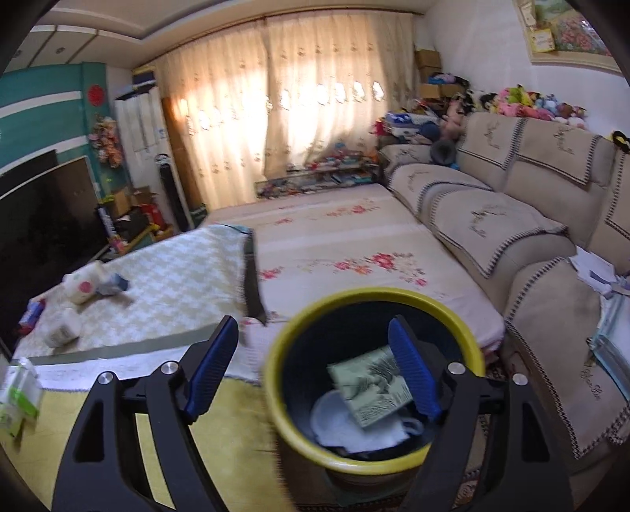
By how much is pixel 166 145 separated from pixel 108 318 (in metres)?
2.50

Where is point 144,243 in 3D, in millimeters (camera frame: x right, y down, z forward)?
(-1480, -121, 1755)

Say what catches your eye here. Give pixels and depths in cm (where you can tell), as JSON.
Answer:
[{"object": "white cup", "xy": [338, 417]}, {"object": "pale green carton", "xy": [365, 384], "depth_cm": 29.5}, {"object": "yellow-rimmed bin", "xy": [374, 295], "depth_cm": 31.1}]

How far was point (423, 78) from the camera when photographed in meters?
1.97

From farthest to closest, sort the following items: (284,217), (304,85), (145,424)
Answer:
(304,85), (284,217), (145,424)

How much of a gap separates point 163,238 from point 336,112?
2.25 metres

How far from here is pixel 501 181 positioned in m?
1.18

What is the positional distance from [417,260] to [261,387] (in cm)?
111.5

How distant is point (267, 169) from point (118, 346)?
267.3cm

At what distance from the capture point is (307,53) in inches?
75.64

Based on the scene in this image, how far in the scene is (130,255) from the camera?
0.38 meters

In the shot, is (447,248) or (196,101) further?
(196,101)

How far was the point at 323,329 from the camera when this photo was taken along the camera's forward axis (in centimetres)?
30.9

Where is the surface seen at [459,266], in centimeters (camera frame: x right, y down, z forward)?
(72.5, 4.1, 103.8)

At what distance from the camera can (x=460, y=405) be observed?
51 millimetres

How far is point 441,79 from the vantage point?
5.223 feet

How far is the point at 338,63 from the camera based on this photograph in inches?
78.42

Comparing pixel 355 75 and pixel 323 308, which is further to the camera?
pixel 355 75
